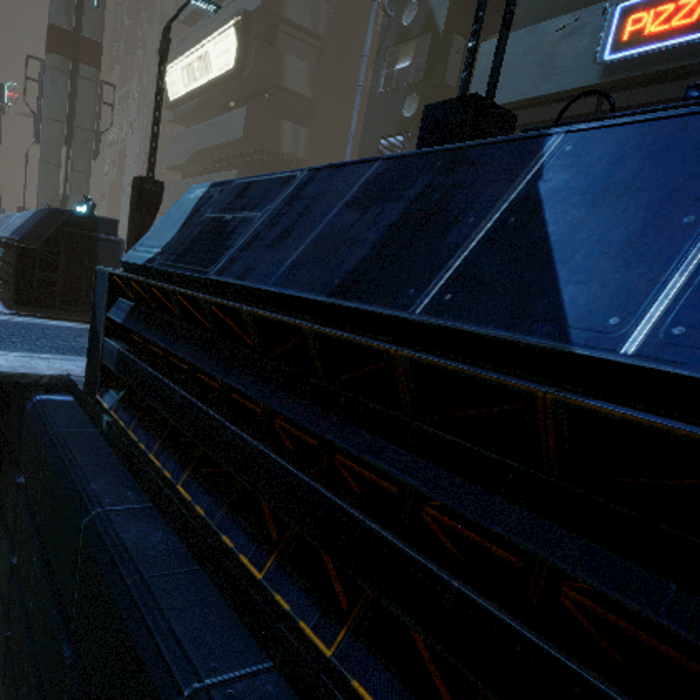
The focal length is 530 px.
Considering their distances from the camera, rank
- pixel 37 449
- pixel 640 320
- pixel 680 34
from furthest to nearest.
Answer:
pixel 680 34 → pixel 37 449 → pixel 640 320

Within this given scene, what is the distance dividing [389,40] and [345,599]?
1990 cm

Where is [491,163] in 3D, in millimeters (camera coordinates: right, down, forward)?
(514, -684, 2142)

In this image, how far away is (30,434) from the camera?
178 inches

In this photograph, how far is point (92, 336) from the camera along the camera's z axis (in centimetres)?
464

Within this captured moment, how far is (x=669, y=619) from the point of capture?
1.04 m

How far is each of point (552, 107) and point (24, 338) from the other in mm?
11415

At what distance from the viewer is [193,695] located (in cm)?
175

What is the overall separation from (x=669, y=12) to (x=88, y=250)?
11.3 metres

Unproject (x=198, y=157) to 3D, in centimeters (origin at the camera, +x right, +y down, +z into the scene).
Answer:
(-940, -1160, 3294)

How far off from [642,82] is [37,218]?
39.0ft

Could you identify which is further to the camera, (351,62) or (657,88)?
(351,62)

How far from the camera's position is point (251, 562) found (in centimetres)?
221

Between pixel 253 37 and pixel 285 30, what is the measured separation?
109 inches

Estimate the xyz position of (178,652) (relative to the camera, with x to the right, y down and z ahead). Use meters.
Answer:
(-0.68, 1.20, 1.93)

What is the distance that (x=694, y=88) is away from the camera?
275 centimetres

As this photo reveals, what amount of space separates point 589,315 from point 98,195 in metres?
69.6

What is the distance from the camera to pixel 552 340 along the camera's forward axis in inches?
54.4

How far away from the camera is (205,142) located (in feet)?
102

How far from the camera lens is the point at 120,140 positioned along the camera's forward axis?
5516 cm

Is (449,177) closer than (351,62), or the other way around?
(449,177)

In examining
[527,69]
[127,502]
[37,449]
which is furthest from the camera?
[527,69]

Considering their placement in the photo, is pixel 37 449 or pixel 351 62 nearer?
pixel 37 449
